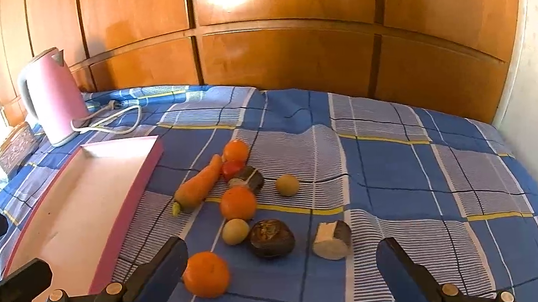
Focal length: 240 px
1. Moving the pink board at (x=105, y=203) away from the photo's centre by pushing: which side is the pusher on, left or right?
right
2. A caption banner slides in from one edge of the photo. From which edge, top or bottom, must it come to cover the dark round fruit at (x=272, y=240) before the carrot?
bottom
